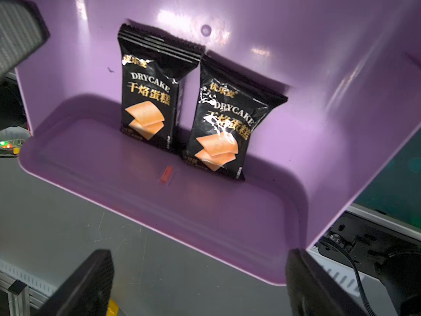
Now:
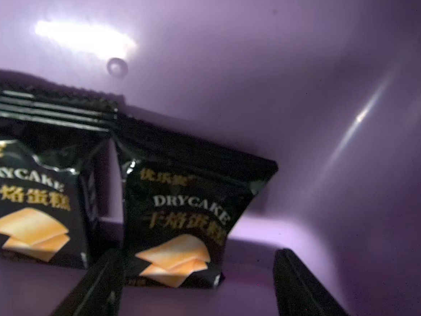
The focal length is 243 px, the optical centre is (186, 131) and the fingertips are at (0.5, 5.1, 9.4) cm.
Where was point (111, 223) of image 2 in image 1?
[185, 129]
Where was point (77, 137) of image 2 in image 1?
[180, 64]
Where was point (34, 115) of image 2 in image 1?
[162, 49]
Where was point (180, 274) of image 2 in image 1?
[218, 162]
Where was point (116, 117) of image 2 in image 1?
[201, 56]
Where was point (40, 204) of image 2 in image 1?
[155, 99]
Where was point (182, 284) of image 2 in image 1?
[217, 170]
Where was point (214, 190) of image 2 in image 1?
[248, 104]
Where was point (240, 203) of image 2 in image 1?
[262, 114]
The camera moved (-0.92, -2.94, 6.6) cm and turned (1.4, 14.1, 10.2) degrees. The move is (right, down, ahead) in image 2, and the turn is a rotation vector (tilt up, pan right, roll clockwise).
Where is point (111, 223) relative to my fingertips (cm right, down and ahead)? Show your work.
In image 1: (185, 129)
Lens distortion: small, but non-square pixels can throw off triangulation
Depth by eye: about 10.8 cm
Right of the camera: about -3.3 cm
Down from the camera: about 3.8 cm
Offset = (right, down, depth) - fingertips = (-3.3, 3.8, 10.8) - (0.5, 5.1, 9.4) = (-3.8, -1.3, 1.4) cm
Between the fingers? no
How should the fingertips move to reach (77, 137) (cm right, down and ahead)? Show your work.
In image 1: (180, 64)
Lens distortion: small, but non-square pixels can throw off triangulation
Depth by eye: about 7.9 cm
Right of the camera = (x - centre x) * depth / focal length = (77 - 186) * 7.9 / 243 = -3.5 cm
Down from the camera = (y - centre y) * depth / focal length = (137 - 131) * 7.9 / 243 = 0.2 cm
Offset = (right, down, depth) - fingertips = (-3.5, 0.2, 7.9) - (0.5, 5.1, 9.4) = (-4.0, -4.9, -1.5) cm
Between the fingers? no
